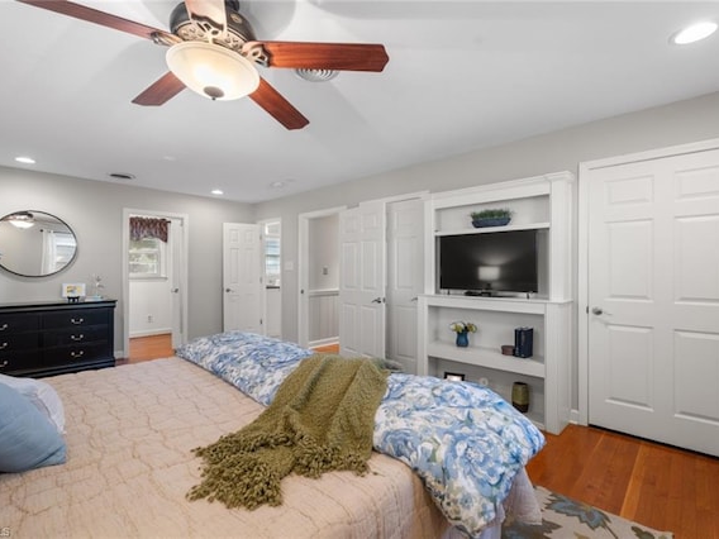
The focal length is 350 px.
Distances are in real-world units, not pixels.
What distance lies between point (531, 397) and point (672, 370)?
0.99 metres

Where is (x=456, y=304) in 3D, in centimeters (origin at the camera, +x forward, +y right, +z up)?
(325, 89, -32)

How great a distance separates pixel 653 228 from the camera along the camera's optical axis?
8.22 feet

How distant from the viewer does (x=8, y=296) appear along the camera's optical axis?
13.2ft

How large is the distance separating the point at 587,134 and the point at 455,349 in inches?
82.3

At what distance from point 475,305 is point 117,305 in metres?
4.51

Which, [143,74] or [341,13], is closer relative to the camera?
[341,13]

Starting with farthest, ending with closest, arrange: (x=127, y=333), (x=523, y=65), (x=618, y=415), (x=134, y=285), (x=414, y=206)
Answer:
(x=134, y=285) → (x=127, y=333) → (x=414, y=206) → (x=618, y=415) → (x=523, y=65)

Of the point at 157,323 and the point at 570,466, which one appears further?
the point at 157,323

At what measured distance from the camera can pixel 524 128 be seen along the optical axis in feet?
9.49

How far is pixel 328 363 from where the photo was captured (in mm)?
1698

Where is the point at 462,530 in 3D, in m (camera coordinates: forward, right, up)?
(1.13, 0.33, -0.84)

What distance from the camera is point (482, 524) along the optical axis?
1068 mm

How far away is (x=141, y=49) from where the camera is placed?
188 centimetres

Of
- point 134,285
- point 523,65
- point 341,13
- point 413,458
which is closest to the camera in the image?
point 413,458

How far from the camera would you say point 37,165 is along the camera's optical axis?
3925mm

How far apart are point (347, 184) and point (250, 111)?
84.2 inches

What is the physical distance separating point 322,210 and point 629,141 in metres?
3.45

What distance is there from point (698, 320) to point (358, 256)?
304 centimetres

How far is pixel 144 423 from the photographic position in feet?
4.87

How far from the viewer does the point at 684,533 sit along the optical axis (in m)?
1.68

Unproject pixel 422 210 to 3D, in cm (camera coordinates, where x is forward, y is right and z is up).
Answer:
(383, 68, 64)

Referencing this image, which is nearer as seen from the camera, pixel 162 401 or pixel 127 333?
pixel 162 401
